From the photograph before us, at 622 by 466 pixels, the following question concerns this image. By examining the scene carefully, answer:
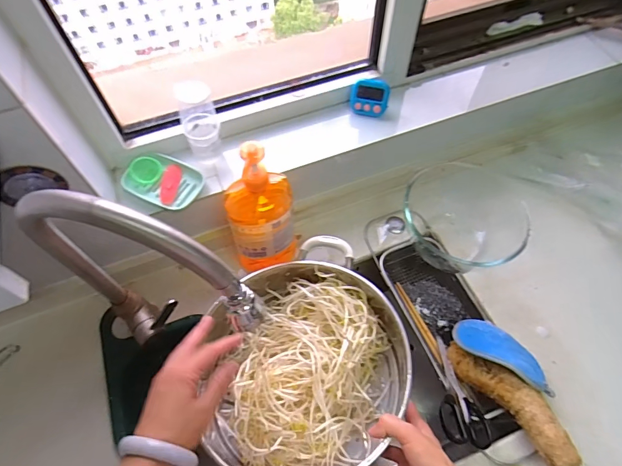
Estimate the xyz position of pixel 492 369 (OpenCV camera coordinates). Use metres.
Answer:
(0.268, 0.202, 0.586)

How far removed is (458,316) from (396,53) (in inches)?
17.74

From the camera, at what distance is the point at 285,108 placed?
663 millimetres

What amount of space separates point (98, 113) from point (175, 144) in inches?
4.70

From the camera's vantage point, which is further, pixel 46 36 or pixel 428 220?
pixel 428 220

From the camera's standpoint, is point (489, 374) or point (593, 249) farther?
point (593, 249)

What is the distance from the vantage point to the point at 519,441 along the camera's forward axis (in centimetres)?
56.4

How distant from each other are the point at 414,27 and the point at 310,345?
0.51m

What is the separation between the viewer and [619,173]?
0.75 metres

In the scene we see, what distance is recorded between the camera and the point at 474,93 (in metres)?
0.75

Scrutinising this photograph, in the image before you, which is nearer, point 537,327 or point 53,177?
point 53,177

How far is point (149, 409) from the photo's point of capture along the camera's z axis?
39.3 centimetres

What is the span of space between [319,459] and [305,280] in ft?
0.78

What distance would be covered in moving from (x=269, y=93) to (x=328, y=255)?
30.5 cm

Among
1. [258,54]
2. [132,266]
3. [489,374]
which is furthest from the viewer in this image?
[258,54]

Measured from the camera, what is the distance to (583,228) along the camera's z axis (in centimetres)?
70.3

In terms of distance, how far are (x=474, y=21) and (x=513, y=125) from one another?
20.9 cm

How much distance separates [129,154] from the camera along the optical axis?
0.63 metres

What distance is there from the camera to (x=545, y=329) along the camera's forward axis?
2.095 ft

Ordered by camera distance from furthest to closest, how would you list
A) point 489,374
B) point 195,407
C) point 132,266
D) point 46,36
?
point 132,266 > point 489,374 > point 46,36 > point 195,407

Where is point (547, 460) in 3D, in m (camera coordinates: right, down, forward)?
(0.306, 0.294, 0.511)

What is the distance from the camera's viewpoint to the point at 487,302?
0.67 metres

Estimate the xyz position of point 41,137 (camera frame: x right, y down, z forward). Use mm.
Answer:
(-299, -106, 444)
